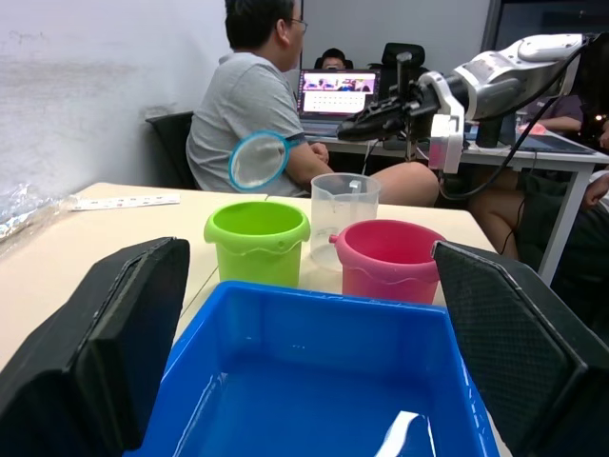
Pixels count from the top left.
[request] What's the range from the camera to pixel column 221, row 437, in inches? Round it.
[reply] 10
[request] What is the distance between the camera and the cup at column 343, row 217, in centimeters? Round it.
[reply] 49
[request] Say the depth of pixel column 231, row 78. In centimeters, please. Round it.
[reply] 98
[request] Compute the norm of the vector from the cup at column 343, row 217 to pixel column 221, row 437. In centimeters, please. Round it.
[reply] 30
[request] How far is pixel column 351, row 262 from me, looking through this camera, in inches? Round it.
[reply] 14
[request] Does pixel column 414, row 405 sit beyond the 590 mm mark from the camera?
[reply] Nope.
